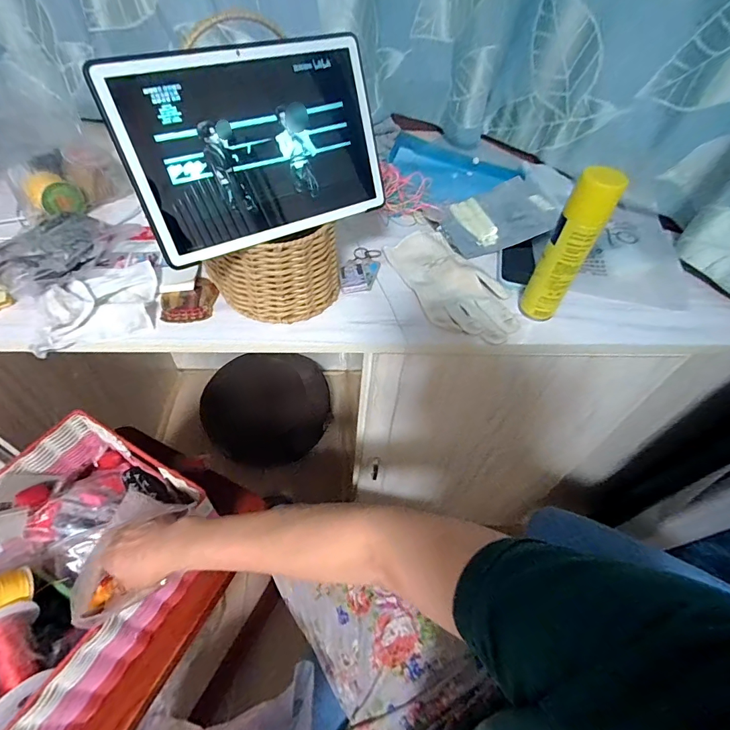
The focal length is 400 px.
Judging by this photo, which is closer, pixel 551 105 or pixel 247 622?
pixel 551 105

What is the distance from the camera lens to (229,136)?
0.356m

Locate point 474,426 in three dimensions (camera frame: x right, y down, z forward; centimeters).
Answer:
(18.5, 10.4, 67.8)

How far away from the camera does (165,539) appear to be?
0.386 m

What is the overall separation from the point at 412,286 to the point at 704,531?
0.651 meters

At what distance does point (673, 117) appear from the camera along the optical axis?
22.90 inches

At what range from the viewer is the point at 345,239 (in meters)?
0.606

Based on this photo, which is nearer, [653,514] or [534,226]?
[534,226]

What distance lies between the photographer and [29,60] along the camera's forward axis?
74.2cm

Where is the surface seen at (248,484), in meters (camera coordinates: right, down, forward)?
(-0.358, 0.366, 1.234)

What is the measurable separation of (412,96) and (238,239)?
719 millimetres

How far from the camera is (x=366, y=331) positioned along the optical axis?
498mm

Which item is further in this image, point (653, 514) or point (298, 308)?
point (653, 514)

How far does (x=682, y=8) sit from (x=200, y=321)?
775mm

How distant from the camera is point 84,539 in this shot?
551 mm

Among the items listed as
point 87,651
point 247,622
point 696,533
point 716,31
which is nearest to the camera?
point 87,651

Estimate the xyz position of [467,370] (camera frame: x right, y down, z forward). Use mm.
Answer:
(138, 7, 544)

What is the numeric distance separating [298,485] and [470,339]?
0.916 metres

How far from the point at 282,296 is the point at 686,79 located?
0.638 m

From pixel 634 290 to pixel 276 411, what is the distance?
96.6 cm

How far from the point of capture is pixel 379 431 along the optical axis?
2.148 feet

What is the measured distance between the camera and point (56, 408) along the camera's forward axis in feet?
2.656

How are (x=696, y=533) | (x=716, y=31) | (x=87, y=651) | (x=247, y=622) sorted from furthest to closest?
(x=247, y=622)
(x=696, y=533)
(x=716, y=31)
(x=87, y=651)
